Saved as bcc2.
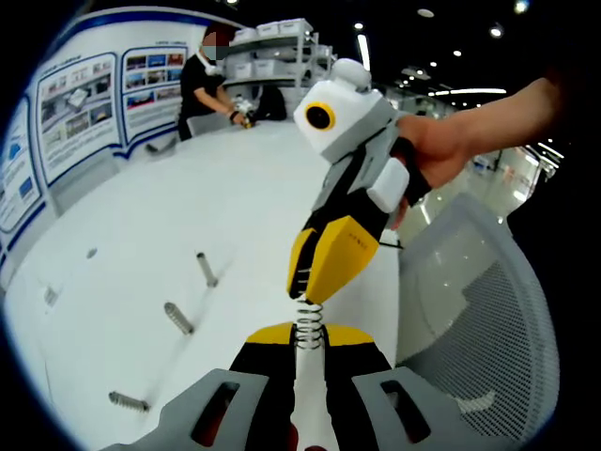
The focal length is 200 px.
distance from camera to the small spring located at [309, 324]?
Around 0.113 m.
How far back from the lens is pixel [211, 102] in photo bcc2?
Maybe 1.056 m.
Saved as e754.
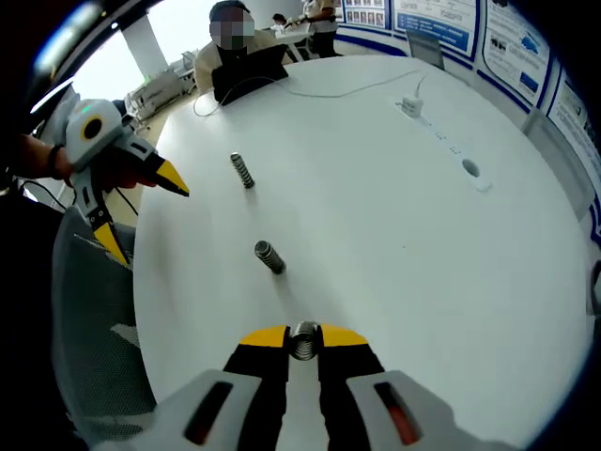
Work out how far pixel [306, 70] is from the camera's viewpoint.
Approximately 0.488 m.
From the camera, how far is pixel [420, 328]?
The camera is 0.162 m from pixel [420, 328].
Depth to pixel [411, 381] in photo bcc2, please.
Looks like 0.045 m.
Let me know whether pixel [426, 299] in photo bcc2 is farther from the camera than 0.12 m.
yes
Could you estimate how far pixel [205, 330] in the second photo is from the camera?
Roughly 0.187 m.
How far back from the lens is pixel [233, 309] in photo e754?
Around 0.195 m.
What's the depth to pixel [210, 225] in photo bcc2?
Depth: 0.355 m.
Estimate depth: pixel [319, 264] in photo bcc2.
That's 0.101 m.
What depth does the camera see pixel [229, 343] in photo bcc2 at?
The camera is 0.189 m from pixel [229, 343] in photo bcc2.
